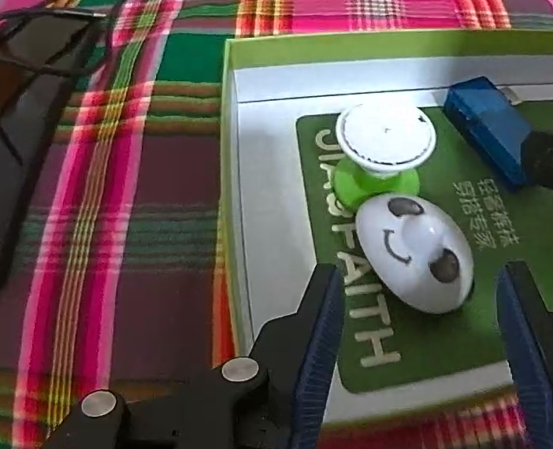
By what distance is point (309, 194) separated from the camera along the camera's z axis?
0.183 meters

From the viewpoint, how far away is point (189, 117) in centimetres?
20.9

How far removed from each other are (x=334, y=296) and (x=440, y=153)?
107 mm

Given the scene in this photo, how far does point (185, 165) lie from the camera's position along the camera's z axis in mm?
196

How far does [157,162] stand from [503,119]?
145 millimetres

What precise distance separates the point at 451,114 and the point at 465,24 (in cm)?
8.6

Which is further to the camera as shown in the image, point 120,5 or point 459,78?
point 120,5

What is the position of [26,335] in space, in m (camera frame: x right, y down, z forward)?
(-0.095, 0.043, 0.161)

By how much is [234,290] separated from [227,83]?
0.081m

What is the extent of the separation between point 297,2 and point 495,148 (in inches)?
5.61

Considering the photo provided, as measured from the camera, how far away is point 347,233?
0.173 meters

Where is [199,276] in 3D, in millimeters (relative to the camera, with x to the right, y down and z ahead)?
(-27, 18, 169)

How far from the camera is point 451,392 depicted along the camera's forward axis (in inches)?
5.48

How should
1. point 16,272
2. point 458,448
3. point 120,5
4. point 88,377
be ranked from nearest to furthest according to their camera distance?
point 458,448, point 88,377, point 16,272, point 120,5

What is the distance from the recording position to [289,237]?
0.174 m

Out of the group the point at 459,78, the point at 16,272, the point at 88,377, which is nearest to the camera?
the point at 88,377

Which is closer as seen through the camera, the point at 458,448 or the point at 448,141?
the point at 458,448

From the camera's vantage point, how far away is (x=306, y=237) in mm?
173

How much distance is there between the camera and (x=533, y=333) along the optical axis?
0.269ft

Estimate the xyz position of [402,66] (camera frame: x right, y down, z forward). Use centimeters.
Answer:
(5.3, -6.9, 19.8)

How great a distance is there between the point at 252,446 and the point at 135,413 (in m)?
0.024

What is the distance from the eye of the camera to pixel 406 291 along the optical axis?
0.141m

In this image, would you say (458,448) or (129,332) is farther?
(129,332)
